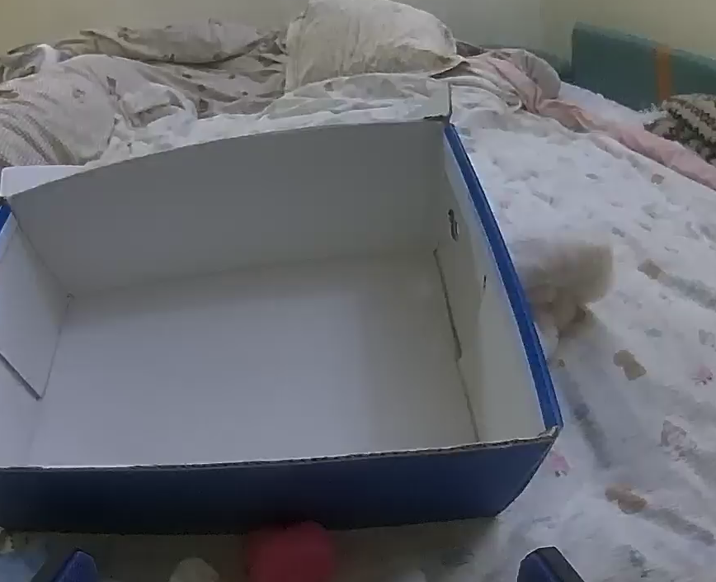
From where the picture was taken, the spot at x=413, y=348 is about 34.7 cm away.
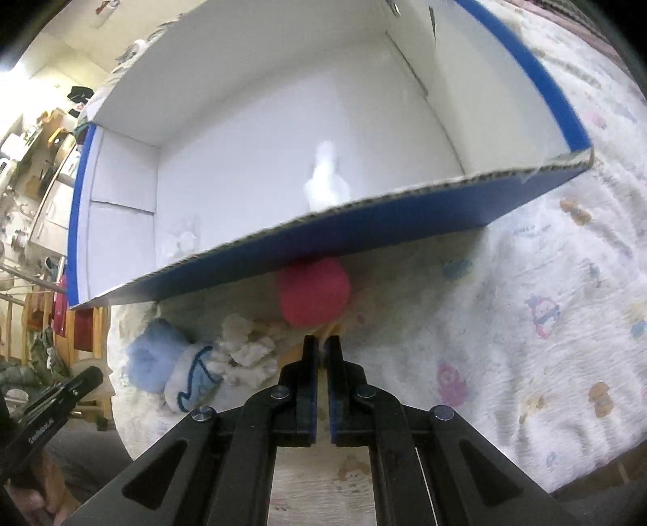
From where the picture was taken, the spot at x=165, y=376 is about 15.1 cm away.
